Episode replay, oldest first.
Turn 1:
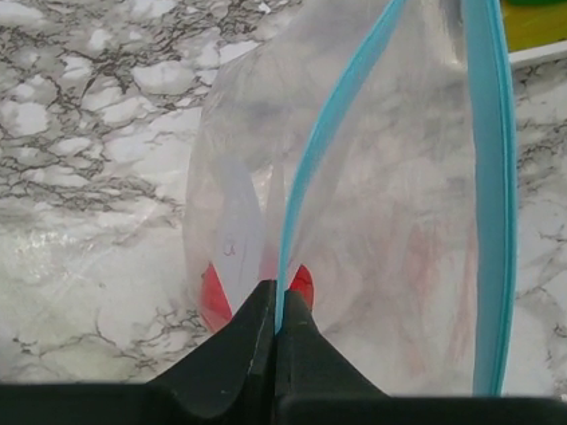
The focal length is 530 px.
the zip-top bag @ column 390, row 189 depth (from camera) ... 0.37 m
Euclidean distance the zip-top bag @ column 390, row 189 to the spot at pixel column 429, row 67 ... 0.09 m
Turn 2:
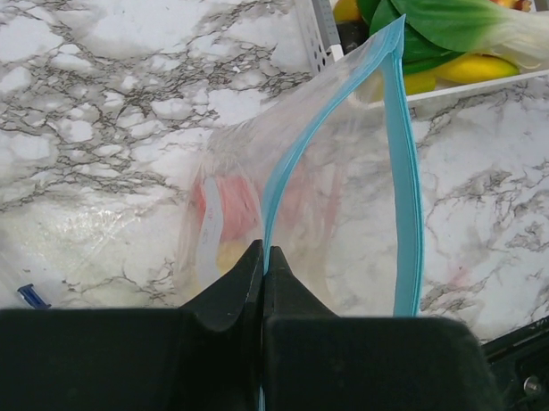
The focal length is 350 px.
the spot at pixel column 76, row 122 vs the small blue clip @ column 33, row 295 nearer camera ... the small blue clip @ column 33, row 295
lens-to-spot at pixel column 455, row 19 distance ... 0.34 m
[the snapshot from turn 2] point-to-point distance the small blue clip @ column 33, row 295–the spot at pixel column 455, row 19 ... 0.46 m
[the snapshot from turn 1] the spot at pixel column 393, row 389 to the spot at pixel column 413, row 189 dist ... 0.14 m
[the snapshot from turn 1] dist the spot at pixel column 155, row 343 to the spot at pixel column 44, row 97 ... 0.18 m
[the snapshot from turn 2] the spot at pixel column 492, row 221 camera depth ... 0.46 m
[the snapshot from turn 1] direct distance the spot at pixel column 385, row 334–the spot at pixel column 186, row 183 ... 0.18 m
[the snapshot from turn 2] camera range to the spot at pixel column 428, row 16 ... 0.33 m
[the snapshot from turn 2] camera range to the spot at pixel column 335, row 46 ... 0.33 m
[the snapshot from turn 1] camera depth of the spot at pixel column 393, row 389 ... 0.37 m
